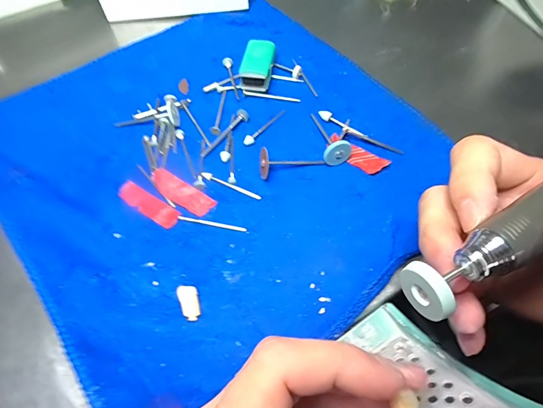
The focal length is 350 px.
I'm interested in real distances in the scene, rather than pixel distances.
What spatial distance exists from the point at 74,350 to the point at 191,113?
170 mm

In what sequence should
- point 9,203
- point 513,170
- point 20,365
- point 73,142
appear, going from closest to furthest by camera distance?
1. point 513,170
2. point 20,365
3. point 9,203
4. point 73,142

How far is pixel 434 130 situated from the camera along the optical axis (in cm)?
25.5

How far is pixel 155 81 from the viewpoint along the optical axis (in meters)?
0.276

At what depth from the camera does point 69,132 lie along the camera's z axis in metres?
0.252

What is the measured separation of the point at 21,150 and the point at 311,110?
20.8cm

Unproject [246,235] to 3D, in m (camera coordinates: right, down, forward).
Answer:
(-0.016, 0.020, 0.219)

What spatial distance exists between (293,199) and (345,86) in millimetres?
109

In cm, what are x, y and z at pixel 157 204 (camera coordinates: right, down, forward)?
(-7.4, 0.1, 22.7)

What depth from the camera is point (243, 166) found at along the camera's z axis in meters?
0.242

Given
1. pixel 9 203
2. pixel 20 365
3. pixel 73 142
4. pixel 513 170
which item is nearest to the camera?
pixel 513 170

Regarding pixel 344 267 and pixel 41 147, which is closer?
pixel 344 267

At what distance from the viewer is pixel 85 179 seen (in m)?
0.237

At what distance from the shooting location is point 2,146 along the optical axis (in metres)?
0.244

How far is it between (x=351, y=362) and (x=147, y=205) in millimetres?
166

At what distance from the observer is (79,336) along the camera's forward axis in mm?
190

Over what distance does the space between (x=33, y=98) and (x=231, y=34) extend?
165 millimetres

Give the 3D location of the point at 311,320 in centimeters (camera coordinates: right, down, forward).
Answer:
(2.3, 6.6, 19.7)

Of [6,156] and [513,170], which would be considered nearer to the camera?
[513,170]

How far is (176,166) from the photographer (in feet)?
0.782

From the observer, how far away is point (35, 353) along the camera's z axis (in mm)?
188

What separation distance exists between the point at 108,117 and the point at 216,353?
0.185m

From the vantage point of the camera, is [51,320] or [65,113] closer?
[51,320]
